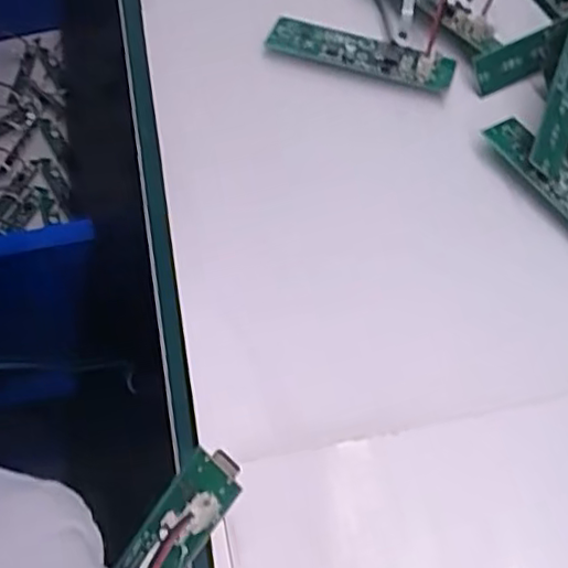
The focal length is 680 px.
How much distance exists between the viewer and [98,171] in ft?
2.409

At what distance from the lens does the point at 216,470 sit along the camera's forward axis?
0.602 ft

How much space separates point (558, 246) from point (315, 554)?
0.488ft

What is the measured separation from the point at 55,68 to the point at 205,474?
710 mm

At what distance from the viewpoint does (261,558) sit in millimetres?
207

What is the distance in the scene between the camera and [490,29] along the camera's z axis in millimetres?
308

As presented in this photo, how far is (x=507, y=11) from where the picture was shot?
12.04 inches

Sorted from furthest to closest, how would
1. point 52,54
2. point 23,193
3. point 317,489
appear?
point 52,54, point 23,193, point 317,489

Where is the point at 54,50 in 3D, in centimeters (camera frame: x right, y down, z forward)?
(-26.1, -26.6, 77.4)

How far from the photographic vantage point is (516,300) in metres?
0.271

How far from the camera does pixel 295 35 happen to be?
30.8 cm

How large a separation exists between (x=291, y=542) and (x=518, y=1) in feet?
0.806

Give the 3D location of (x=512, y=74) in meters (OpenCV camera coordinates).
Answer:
(0.098, -0.090, 0.299)

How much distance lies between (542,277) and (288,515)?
0.136 metres

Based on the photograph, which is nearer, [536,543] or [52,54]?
[536,543]

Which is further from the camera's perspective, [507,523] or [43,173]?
[43,173]

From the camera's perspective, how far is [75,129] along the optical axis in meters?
0.751

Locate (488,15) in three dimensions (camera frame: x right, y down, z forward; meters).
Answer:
(0.089, -0.117, 0.303)

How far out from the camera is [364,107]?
0.305 metres

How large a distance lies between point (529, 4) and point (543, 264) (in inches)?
4.78

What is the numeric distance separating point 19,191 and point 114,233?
281 millimetres

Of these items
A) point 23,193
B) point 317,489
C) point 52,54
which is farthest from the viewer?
point 52,54
